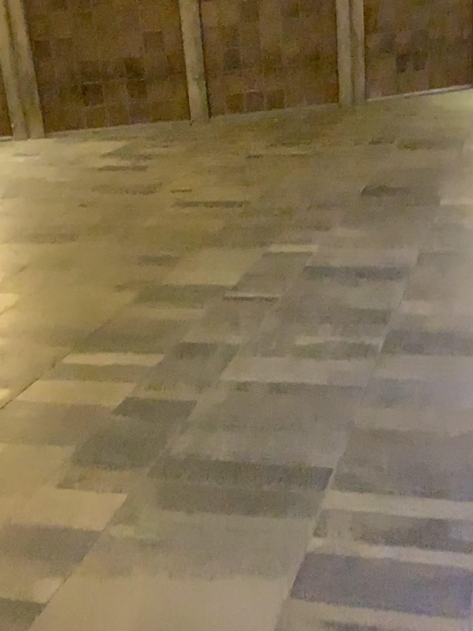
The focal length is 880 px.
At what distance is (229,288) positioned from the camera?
14.9 feet

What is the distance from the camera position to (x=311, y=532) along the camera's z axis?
8.08ft

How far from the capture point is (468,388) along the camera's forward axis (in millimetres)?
3228

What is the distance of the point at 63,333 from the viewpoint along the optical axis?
4.13 meters

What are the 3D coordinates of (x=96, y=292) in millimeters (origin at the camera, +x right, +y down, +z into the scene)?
(-732, -119, 4660)

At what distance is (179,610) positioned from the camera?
85.9 inches

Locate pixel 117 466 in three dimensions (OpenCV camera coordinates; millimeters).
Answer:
(-393, 499, 2915)

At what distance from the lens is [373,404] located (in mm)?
3178

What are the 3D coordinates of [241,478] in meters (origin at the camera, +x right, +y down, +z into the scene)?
(0.02, 0.52, 2.78)

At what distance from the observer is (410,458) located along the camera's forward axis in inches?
110

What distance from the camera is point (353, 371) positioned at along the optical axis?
11.4ft

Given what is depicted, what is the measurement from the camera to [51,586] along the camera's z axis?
2.32 metres
